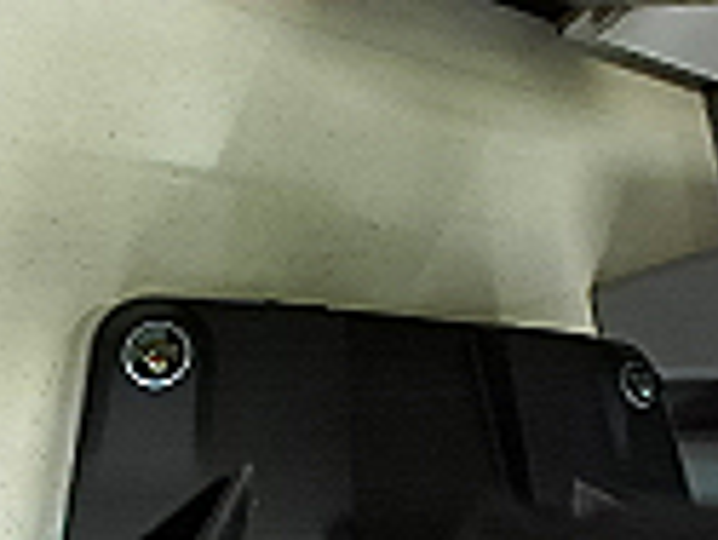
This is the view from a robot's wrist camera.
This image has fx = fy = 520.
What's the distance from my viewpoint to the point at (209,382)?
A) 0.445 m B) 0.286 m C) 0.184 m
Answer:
A
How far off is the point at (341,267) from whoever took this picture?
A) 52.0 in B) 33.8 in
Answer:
B
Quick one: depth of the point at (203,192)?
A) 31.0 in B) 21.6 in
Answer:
A
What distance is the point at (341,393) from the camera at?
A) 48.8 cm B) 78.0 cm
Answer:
A
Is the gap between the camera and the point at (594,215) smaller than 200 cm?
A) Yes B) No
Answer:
A
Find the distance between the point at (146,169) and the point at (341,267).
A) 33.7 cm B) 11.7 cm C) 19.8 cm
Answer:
A
